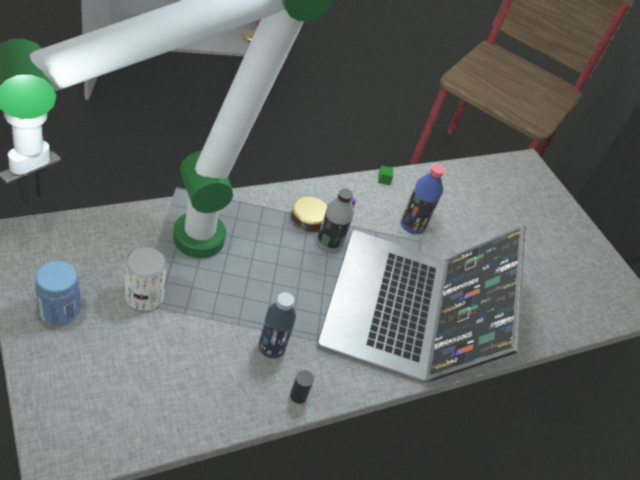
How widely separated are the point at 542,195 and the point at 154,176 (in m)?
1.390

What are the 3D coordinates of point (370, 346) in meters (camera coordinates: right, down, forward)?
(0.100, 0.212, 1.433)

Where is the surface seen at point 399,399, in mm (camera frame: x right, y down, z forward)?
(153, 307, 1388)

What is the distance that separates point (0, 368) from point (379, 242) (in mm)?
1139

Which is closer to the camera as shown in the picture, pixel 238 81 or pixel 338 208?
pixel 238 81

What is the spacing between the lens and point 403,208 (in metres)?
1.742

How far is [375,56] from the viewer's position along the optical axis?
344.6 cm

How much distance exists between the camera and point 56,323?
1324 millimetres

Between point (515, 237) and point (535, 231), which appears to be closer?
point (515, 237)

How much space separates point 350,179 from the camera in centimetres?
177.1

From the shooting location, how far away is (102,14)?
281.2cm

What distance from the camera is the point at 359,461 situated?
6.689 feet

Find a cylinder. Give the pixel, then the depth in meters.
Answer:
(301, 386), 1.286 meters

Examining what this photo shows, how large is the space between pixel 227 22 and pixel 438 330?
2.442 ft

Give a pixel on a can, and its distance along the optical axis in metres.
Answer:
[145,278], 1.314 metres

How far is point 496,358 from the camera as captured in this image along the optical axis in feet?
4.292

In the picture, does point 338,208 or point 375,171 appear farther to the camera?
point 375,171

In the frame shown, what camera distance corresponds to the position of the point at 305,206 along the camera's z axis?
1.624m

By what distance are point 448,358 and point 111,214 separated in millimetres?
762
